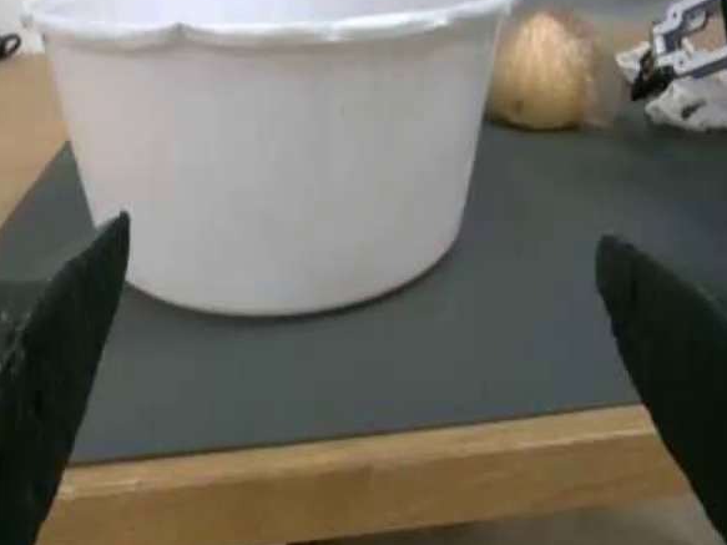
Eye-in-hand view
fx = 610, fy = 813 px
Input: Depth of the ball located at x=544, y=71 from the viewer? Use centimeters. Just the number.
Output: 42.3
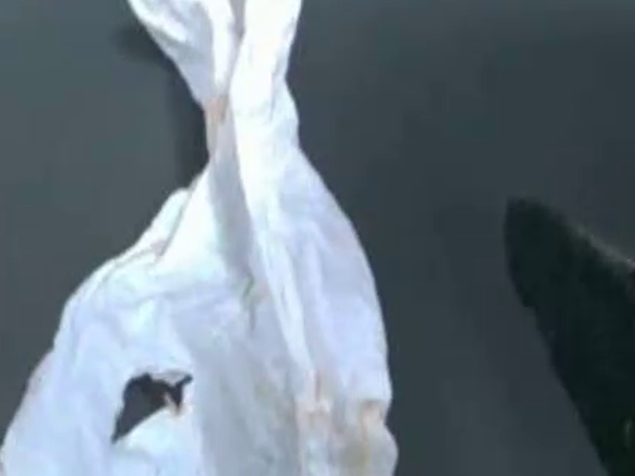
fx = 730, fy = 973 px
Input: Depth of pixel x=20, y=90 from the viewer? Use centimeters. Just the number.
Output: 22.3
